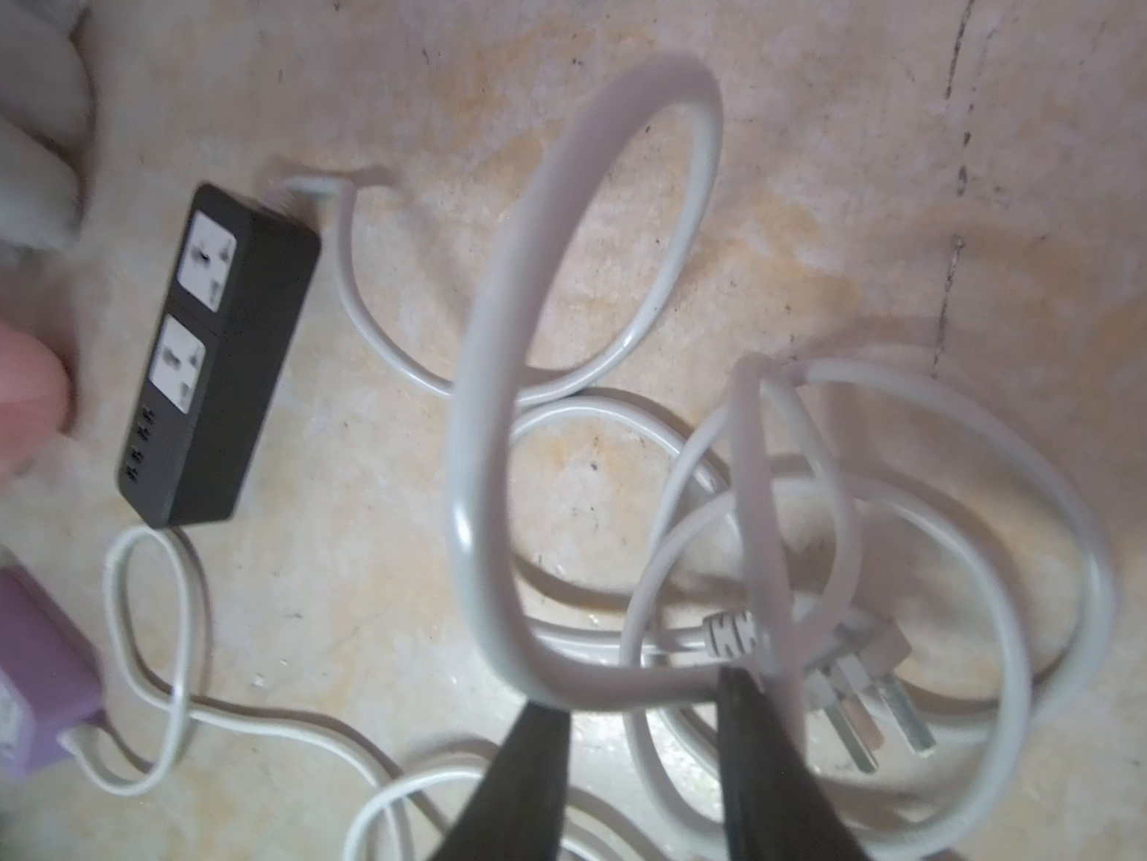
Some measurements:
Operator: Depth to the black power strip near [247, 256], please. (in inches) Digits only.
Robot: 8.9
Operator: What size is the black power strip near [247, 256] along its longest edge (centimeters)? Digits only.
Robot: 15.5
